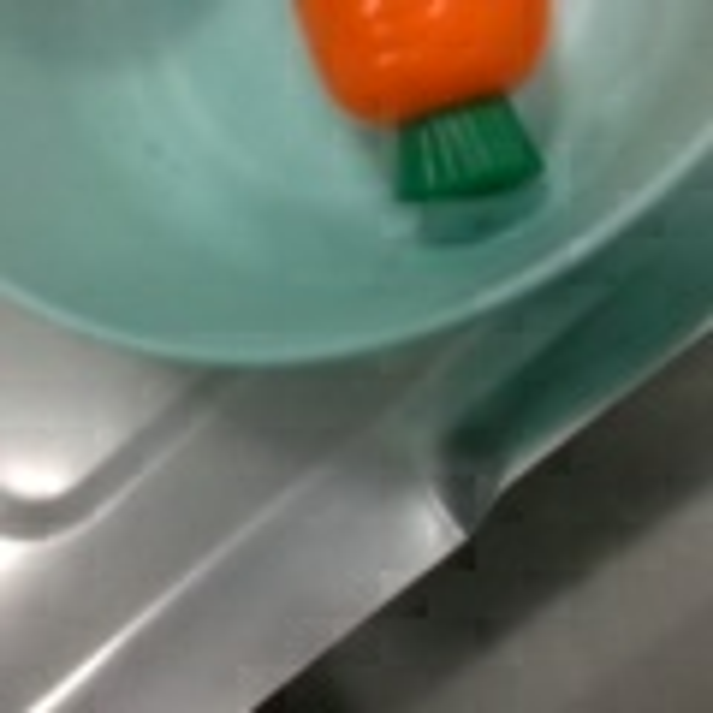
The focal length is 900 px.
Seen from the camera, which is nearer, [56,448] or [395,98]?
[395,98]

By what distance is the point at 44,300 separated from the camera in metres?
0.105

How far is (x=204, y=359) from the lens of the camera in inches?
3.80

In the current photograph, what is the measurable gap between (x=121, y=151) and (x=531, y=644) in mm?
121

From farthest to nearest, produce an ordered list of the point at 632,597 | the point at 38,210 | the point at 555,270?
the point at 632,597 → the point at 38,210 → the point at 555,270

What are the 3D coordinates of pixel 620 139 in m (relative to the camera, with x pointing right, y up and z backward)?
(0.032, 0.034, -0.125)

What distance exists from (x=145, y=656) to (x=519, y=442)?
0.072 metres

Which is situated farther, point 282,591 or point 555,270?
point 282,591

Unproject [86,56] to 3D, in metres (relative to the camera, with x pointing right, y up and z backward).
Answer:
(-0.049, 0.054, -0.151)

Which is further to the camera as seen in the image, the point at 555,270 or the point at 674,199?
the point at 674,199

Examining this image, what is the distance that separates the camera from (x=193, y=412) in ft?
0.502

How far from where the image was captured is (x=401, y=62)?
0.113m

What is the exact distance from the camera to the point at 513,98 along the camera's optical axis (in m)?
0.139

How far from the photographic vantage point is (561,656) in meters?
0.182

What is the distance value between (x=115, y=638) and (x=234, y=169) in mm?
81

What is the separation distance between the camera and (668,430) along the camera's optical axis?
0.180 m

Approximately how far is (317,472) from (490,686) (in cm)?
6.7

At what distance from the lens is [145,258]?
0.428 feet

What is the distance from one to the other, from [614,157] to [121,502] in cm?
9.8

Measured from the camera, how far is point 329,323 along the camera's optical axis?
4.14 inches

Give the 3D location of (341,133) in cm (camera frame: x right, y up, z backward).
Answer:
(-0.7, 4.0, -14.3)

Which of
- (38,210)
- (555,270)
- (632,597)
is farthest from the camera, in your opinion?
(632,597)
